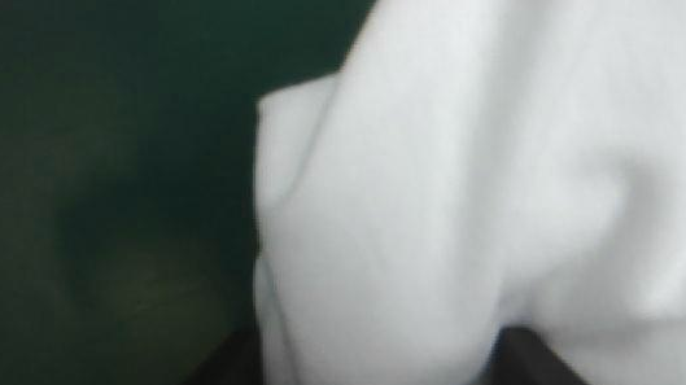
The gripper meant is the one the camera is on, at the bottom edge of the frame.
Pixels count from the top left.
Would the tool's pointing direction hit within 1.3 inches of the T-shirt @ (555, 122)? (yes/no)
No.
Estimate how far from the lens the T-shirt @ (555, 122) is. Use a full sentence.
The estimated depth of the T-shirt @ (555, 122) from the camera is 4.2 inches.
